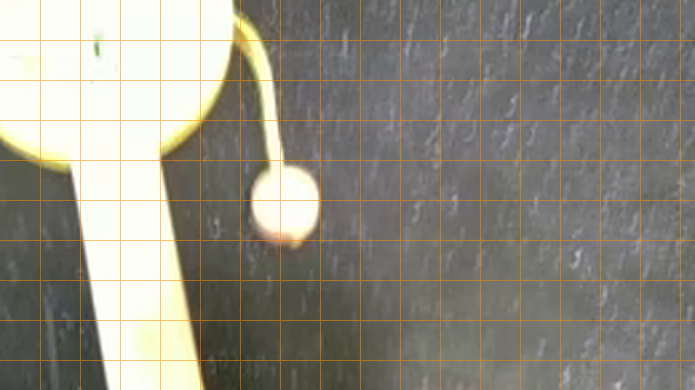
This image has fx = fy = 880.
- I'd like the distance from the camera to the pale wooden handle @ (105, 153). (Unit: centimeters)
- 14.7cm
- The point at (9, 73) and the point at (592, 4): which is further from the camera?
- the point at (592, 4)
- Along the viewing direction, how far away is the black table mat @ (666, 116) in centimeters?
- 18.3cm
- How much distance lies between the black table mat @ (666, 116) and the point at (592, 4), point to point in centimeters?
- 2.7cm
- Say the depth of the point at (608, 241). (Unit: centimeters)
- 17.7cm
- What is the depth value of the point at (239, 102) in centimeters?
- 16.5cm
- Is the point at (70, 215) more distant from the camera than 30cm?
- no
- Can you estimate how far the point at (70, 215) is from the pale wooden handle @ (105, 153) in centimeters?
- 1.7cm
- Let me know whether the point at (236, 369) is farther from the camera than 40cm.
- no
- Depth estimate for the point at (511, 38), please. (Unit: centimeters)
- 17.9cm
